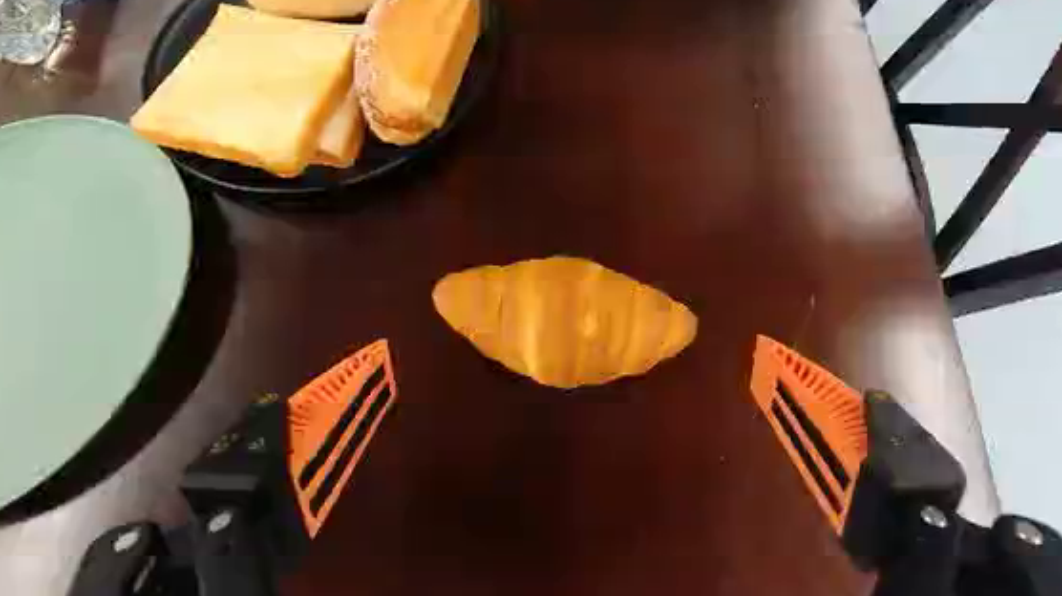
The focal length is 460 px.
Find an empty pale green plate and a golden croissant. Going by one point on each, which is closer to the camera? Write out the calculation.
Empty pale green plate: at (48, 306), depth: about 26.3 cm
Golden croissant: at (566, 321), depth: about 22.6 cm
Compare the depths: 22.6 < 26.3
Closer: golden croissant
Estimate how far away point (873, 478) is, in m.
0.111
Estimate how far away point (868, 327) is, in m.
0.267
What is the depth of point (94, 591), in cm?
8.9
